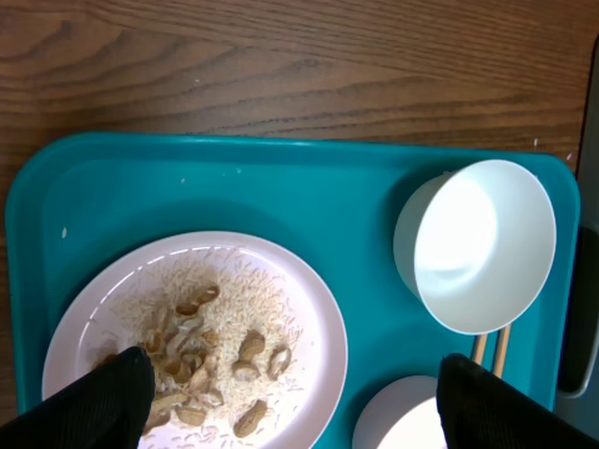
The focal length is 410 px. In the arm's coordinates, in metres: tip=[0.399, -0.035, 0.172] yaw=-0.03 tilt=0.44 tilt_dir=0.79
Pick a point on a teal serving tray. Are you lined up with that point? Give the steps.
Teal serving tray: pixel (127, 188)
Spot straight below the gripper: (214, 245)
Offset right in the image: about -0.049 m
Offset up in the image: about 0.035 m
Image right, in the arm's axes = (cos(yaw), sin(yaw)) = (cos(-0.03), sin(-0.03)) = (1.000, -0.030)
Image up, in the arm's axes = (-sin(yaw), cos(yaw)) = (0.030, 1.000)
Move = offset right * image right + offset up * image up = -0.049 * (1.000, -0.030) + 0.035 * (0.030, 1.000) = (-0.048, 0.036) m
Target = tip + move = (0.399, -0.035) + (-0.048, 0.036) = (0.351, 0.001) m
Length of the move = sqrt((-0.048)^2 + 0.036^2) = 0.060 m
Lined up (within 0.02 m)? 0.060 >= 0.02, so no
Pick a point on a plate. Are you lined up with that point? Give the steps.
Plate: pixel (247, 263)
Spot straight below the gripper: (214, 245)
Offset right in the image: about 0.020 m
Offset up in the image: about -0.012 m
Image right, in the arm's axes = (cos(yaw), sin(yaw)) = (cos(-0.03), sin(-0.03)) = (1.000, -0.030)
Image up, in the arm's axes = (-sin(yaw), cos(yaw)) = (0.030, 1.000)
Move = offset right * image right + offset up * image up = 0.020 * (1.000, -0.030) + (-0.012) * (0.030, 1.000) = (0.020, -0.013) m
Target = tip + move = (0.399, -0.035) + (0.020, -0.013) = (0.419, -0.048) m
Length of the move = sqrt(0.020^2 + (-0.013)^2) = 0.024 m
Lined up (within 0.02 m)? 0.024 >= 0.02, so no
